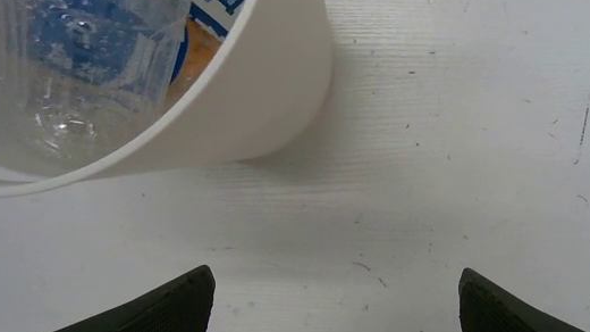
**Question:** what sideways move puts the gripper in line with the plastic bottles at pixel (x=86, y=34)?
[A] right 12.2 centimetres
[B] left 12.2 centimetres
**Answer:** [B] left 12.2 centimetres

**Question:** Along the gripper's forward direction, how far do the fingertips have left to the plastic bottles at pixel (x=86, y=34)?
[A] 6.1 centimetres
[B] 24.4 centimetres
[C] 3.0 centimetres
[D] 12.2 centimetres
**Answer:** [D] 12.2 centimetres

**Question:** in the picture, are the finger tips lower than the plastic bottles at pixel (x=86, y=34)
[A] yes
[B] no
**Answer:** [A] yes

